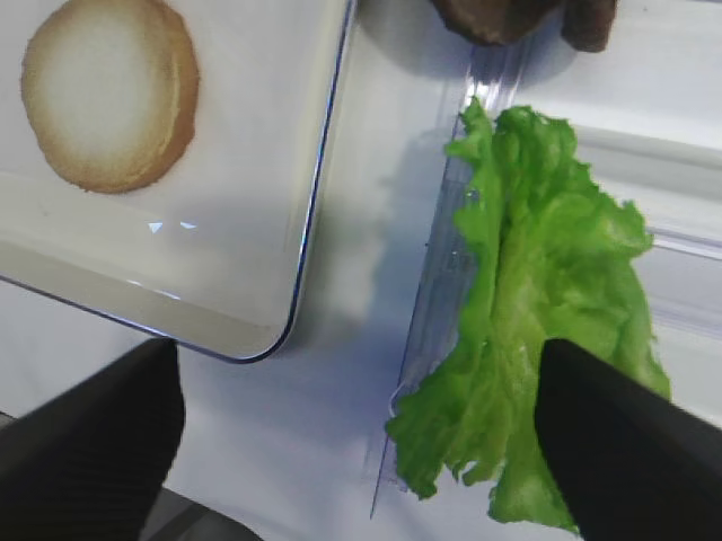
**Guess how far the ruffled green lettuce at (543, 293) is from the lens. (Unit: inches) Tell me briefly.**
The distance from the camera to the ruffled green lettuce at (543, 293) is 5.6 inches.

**Guess how far pixel (208, 506) is from the lens. (Unit: inches) Tell me briefly.**
The distance from the camera to pixel (208, 506) is 11.4 inches.

**Guess how far pixel (568, 47) is from the lens. (Unit: inches) Tell me briefly.**
The distance from the camera to pixel (568, 47) is 8.1 inches.

**Guess how far pixel (103, 455) is from the lens. (Unit: inches) Tell me briefly.**
The distance from the camera to pixel (103, 455) is 3.5 inches.

**Guess how far pixel (332, 516) is from the lens. (Unit: inches) Tell me briefly.**
The distance from the camera to pixel (332, 516) is 10.4 inches.

**Guess how far pixel (431, 280) is from the lens. (Unit: inches) Tell me briefly.**
The distance from the camera to pixel (431, 280) is 9.1 inches.

